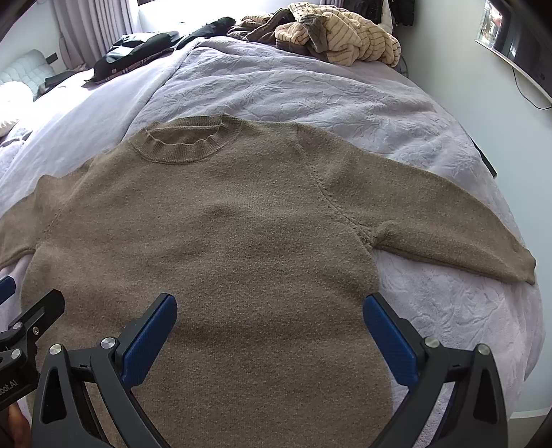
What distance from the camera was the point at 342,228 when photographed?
8.15 inches

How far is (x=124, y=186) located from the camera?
23.1 cm

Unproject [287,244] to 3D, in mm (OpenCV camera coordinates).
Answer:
(10, 19, 200)

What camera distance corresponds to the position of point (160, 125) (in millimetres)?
283

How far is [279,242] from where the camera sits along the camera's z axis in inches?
7.87

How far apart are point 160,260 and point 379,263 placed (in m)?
0.21

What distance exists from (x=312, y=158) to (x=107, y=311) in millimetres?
283

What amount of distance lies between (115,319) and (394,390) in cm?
24.9

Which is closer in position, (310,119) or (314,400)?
(314,400)

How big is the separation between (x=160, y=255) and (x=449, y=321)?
290 mm

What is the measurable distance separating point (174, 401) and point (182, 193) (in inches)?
8.30

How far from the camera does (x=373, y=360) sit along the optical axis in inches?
5.34

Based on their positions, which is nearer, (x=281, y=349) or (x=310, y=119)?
(x=281, y=349)

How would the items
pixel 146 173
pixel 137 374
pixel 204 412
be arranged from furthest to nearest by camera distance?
pixel 146 173, pixel 204 412, pixel 137 374

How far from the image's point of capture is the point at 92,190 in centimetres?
22.2

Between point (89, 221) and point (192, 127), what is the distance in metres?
0.19

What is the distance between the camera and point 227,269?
0.18 meters

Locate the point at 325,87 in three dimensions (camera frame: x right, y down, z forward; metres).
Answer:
(0.093, -0.253, 0.345)

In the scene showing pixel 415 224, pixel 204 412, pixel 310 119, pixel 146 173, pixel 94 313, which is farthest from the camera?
pixel 310 119

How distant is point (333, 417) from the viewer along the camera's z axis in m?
0.11

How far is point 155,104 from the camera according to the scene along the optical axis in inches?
13.16

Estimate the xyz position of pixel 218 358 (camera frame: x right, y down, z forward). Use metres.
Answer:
(-0.043, 0.103, 0.143)

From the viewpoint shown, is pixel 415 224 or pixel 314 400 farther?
pixel 415 224
